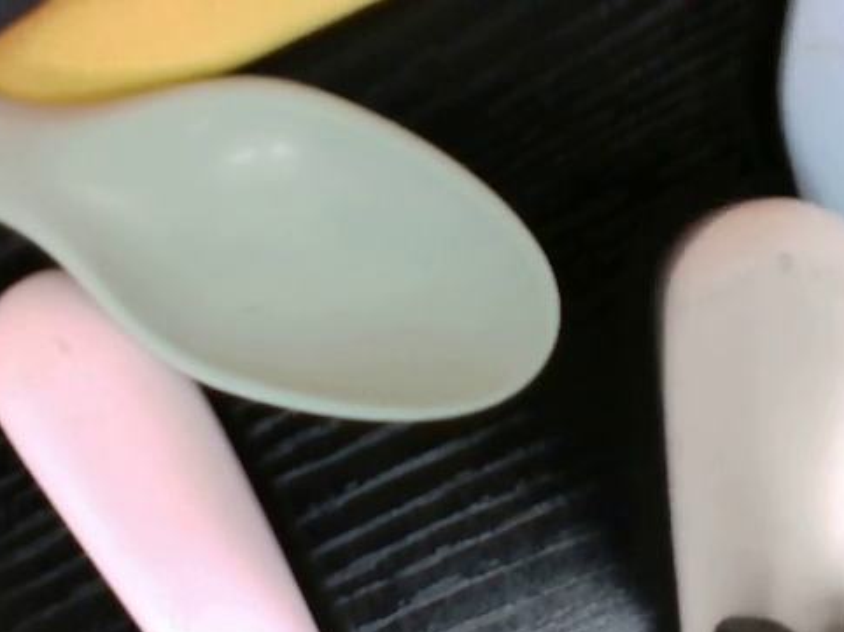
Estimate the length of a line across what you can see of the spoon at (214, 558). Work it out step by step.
True size ≈ 1.9 cm
Edge pixels: (133, 615), (267, 522)
Size in pixels = √((267 - 133)² + (615 - 522)²) = 163 px
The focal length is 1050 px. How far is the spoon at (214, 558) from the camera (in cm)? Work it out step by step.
Distance from the camera = focal length × true size / size in pixels = 1050 × 1.9 / 163 = 12.2 cm
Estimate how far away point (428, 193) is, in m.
0.11
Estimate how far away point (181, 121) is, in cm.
11.2
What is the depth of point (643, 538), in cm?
12.9
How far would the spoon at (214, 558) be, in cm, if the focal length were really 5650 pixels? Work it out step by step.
Distance from the camera = focal length × true size / size in pixels = 5650 × 1.9 / 163 = 65.9 cm
